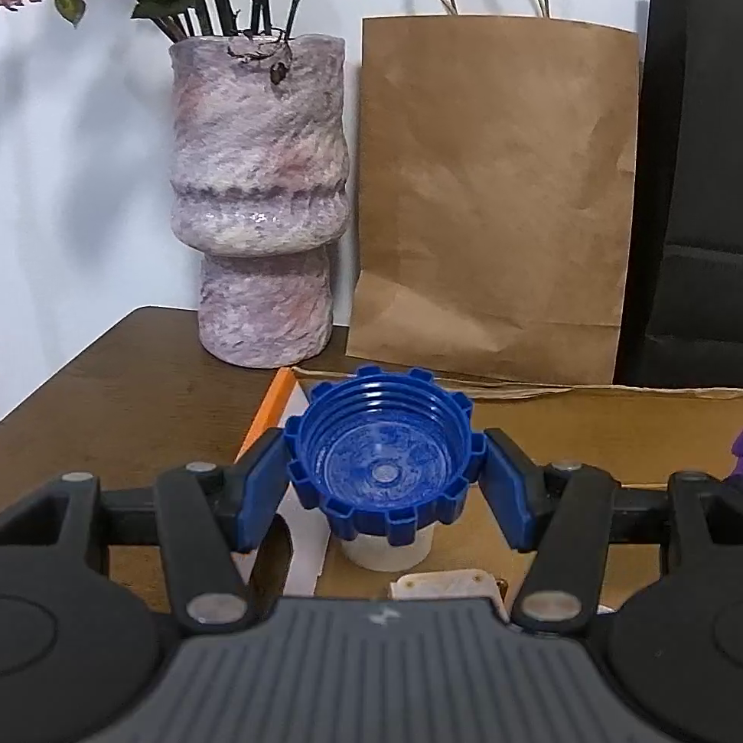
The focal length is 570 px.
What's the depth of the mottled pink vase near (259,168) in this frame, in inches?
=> 13.9 in.
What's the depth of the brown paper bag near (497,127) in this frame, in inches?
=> 15.0 in.
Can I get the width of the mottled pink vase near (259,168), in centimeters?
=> 12.5 cm.
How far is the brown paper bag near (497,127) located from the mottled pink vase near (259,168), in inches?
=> 6.5 in.
